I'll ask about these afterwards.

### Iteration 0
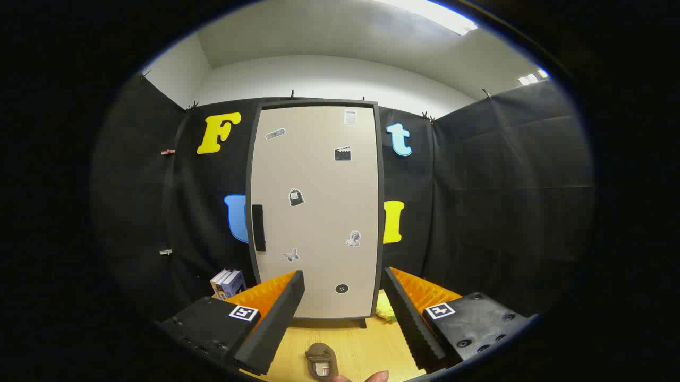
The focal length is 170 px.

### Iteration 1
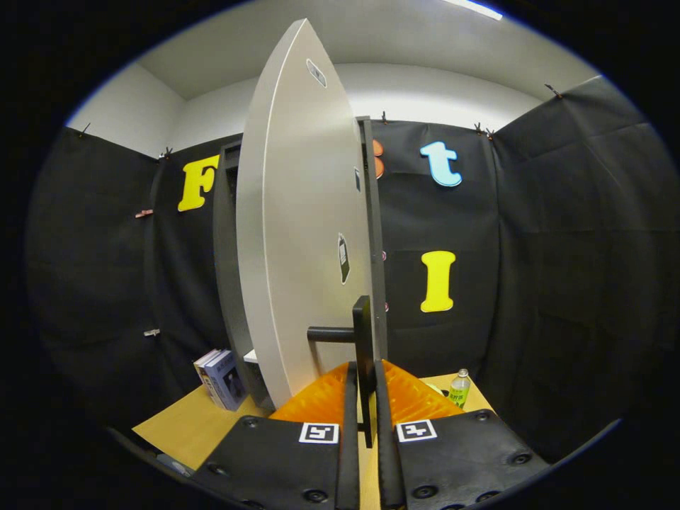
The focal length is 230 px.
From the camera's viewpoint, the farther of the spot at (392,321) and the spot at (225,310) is the spot at (392,321).
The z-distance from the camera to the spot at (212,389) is 53.7cm.
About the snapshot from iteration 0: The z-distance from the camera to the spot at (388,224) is 97.2cm.
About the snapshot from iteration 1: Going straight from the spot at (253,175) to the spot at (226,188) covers 45.9cm.
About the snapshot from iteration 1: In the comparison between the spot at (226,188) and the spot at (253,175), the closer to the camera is the spot at (253,175).
